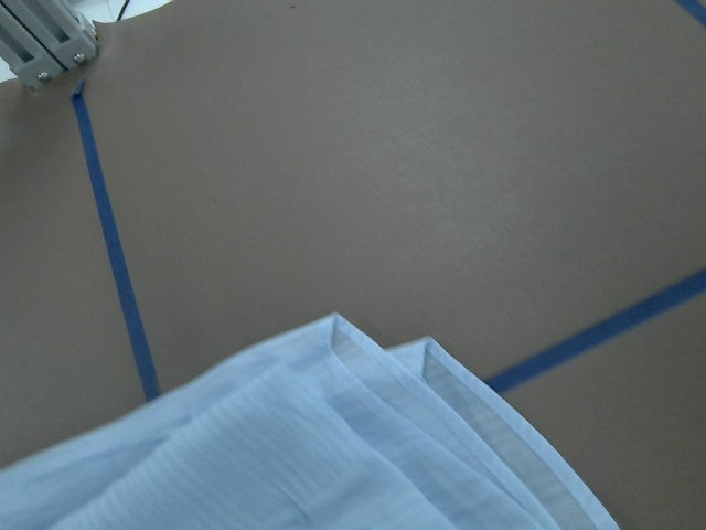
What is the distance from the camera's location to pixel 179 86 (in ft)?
1.28

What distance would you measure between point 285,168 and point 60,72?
0.23 meters

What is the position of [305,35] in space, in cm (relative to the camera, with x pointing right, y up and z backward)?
(-3.7, 17.1, -38.4)

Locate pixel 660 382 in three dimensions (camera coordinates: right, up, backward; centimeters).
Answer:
(14.3, -5.6, -23.8)

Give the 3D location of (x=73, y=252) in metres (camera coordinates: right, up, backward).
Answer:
(-0.191, 0.008, -0.347)

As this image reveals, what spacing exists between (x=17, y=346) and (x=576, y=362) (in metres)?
0.33

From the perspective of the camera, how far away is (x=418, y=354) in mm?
263

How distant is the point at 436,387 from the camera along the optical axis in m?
0.25

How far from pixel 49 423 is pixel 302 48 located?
301 mm

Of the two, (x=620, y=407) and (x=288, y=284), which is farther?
(x=288, y=284)

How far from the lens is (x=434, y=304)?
0.913 feet

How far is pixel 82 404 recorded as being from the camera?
0.30 meters

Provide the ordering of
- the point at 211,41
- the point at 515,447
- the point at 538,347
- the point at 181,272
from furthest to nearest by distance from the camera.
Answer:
the point at 211,41, the point at 181,272, the point at 538,347, the point at 515,447

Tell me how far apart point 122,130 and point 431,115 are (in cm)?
23.1

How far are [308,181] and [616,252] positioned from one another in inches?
7.26

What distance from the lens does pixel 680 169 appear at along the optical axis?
0.917 ft

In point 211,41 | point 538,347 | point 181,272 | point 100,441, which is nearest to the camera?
point 538,347

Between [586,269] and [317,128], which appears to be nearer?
[586,269]

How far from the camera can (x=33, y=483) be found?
0.28m

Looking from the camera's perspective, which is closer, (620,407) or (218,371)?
(620,407)

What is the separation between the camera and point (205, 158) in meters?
0.36

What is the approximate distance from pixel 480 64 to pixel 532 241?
0.13 m

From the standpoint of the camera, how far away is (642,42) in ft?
1.04
